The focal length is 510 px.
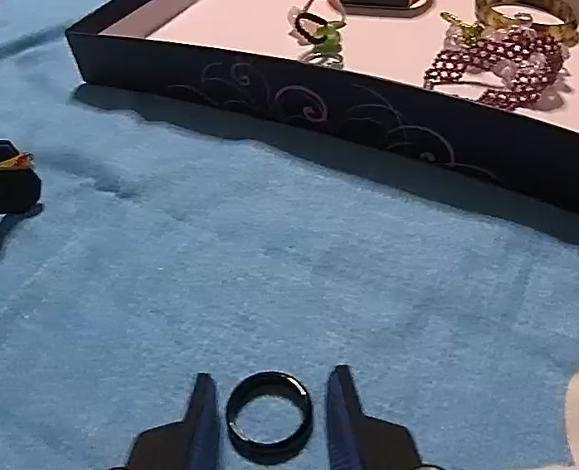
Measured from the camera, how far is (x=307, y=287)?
15.0 centimetres

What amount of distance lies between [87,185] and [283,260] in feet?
0.300

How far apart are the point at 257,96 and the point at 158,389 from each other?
122 mm

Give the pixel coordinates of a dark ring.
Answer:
[269,419]

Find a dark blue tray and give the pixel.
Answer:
(347, 121)

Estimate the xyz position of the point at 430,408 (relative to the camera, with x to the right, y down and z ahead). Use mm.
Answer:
(36, 43, 121)

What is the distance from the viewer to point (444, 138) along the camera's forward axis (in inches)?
6.58

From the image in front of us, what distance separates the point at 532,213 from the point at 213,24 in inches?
8.23

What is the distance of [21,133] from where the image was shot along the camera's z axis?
229 millimetres

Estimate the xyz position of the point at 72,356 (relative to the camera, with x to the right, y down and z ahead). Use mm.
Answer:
(-66, 37, 141)

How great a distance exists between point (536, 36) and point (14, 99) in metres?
0.276

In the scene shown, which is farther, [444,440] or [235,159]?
[235,159]

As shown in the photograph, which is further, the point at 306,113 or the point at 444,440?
the point at 306,113

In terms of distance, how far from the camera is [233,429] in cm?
12.1

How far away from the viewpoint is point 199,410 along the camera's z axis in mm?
102

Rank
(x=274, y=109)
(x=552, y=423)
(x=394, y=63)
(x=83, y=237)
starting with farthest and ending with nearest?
(x=394, y=63) → (x=274, y=109) → (x=83, y=237) → (x=552, y=423)

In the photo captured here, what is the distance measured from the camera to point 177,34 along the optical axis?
10.90 inches

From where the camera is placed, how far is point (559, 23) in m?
0.251

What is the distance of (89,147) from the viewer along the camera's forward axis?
212 mm
